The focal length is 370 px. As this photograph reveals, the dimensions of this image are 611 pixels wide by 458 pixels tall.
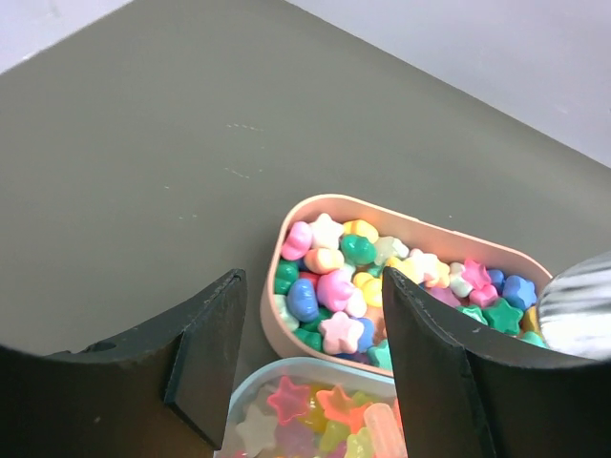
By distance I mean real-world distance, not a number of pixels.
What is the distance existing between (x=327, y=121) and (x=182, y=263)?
0.182 metres

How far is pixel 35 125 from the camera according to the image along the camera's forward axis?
0.251 m

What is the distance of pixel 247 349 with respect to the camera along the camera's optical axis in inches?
8.27

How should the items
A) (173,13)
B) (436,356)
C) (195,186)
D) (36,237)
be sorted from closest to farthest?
1. (436,356)
2. (36,237)
3. (195,186)
4. (173,13)

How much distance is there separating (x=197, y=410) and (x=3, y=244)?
0.188m

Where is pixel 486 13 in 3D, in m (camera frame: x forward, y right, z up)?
(0.406, 0.194, 0.238)

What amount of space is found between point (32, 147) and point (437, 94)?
0.368 meters

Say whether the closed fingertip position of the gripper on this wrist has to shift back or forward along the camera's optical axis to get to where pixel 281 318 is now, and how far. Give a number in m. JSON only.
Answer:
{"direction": "forward", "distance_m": 0.031}

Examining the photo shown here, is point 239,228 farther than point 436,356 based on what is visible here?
Yes

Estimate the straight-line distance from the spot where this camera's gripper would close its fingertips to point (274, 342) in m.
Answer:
0.064

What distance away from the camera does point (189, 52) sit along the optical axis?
0.332m

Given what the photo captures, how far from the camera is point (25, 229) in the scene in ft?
0.697

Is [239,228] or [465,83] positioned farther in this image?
[465,83]

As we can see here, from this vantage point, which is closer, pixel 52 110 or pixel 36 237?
pixel 36 237

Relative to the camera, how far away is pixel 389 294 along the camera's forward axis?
0.130 m

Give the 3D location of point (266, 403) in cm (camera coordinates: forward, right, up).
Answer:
(18.0, -2.1, -8.4)

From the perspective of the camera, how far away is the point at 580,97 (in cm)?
42.9

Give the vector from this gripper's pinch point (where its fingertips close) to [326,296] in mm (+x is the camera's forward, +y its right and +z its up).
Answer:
(57, 8, -18)

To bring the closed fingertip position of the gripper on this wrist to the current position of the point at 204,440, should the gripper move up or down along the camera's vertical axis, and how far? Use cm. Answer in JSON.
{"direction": "down", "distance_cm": 3.5}

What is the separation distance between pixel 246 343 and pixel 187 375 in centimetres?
13.4

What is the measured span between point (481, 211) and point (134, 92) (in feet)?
0.992

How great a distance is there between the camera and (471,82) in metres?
0.462

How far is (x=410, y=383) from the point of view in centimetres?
10.2

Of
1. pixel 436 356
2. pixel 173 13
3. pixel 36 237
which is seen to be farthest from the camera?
pixel 173 13

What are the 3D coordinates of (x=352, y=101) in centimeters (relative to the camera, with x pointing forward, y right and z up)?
(35.5, 4.0, 12.2)

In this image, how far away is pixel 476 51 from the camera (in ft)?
1.428

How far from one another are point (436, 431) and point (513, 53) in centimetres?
46.9
